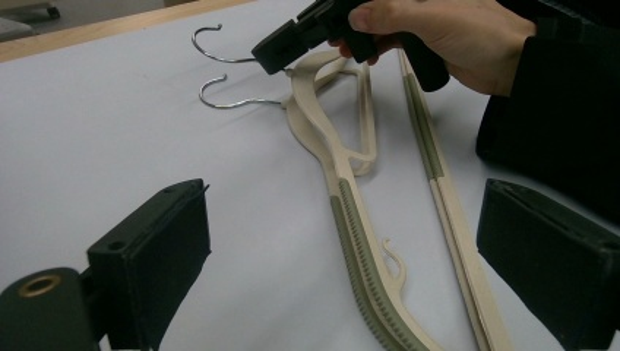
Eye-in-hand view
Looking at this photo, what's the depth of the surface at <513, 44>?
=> 0.203 m
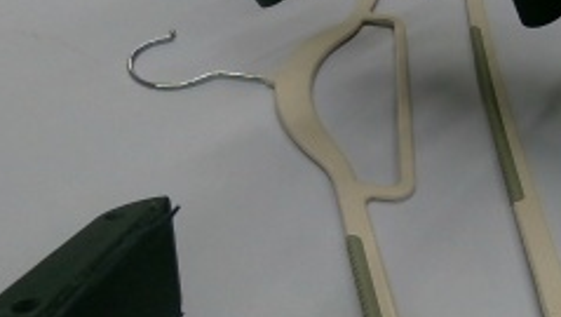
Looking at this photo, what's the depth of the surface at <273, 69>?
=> 0.289 m
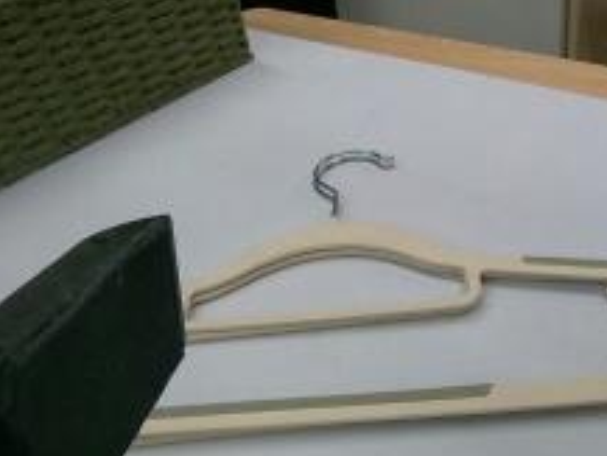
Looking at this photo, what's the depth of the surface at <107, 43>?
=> 0.488 m
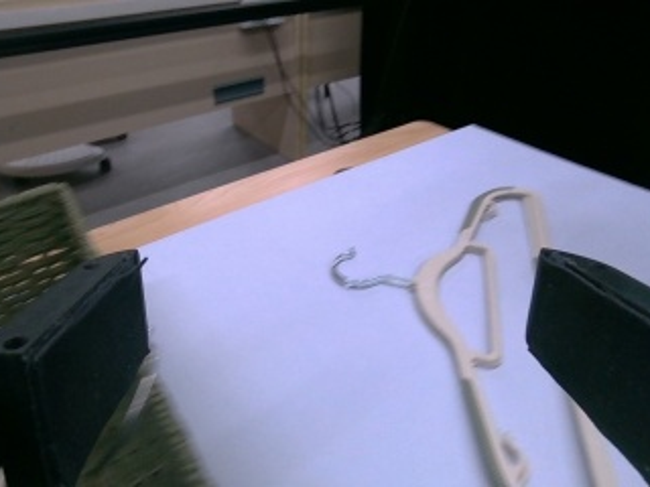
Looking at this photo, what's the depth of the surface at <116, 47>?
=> 1.268 m
